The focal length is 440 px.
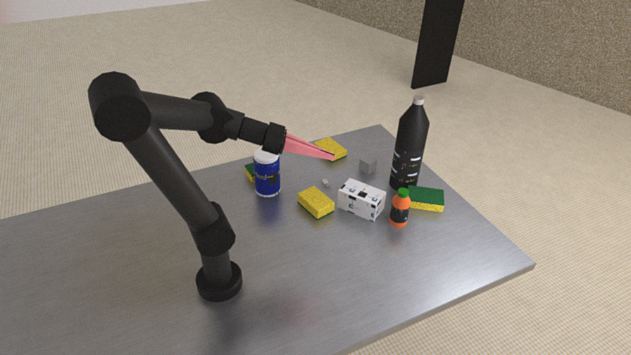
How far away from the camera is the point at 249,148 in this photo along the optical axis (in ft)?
9.562

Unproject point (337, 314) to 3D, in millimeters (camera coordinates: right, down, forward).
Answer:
(52, 322, 1046)

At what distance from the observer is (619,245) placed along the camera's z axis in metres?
2.304

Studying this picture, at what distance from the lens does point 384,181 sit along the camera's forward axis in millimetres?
1444

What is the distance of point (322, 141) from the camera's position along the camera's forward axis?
1.564 meters

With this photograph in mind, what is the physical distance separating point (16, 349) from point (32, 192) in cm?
185.4

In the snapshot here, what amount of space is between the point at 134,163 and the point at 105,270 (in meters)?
1.756

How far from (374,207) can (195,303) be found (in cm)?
53.9

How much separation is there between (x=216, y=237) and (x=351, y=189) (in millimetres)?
487

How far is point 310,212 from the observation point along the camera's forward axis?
1303mm

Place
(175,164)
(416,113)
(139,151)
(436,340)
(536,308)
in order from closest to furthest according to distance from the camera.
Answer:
1. (139,151)
2. (175,164)
3. (416,113)
4. (436,340)
5. (536,308)

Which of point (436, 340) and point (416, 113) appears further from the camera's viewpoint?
point (436, 340)

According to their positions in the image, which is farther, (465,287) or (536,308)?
(536,308)

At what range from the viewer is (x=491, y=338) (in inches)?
73.40

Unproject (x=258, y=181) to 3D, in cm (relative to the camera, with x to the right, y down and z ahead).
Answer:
(-16.9, 1.2, 132.9)

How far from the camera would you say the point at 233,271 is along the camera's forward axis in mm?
1094

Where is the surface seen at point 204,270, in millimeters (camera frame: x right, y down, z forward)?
(-260, 219, 1043)

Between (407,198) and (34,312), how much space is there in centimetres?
96.2

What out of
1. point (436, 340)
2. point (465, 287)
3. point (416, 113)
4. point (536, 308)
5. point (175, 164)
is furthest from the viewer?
point (536, 308)

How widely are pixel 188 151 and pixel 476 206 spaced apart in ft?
5.902

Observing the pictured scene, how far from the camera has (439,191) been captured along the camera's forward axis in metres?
1.357

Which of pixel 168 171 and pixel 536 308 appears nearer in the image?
pixel 168 171

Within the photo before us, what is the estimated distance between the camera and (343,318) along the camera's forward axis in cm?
103.7
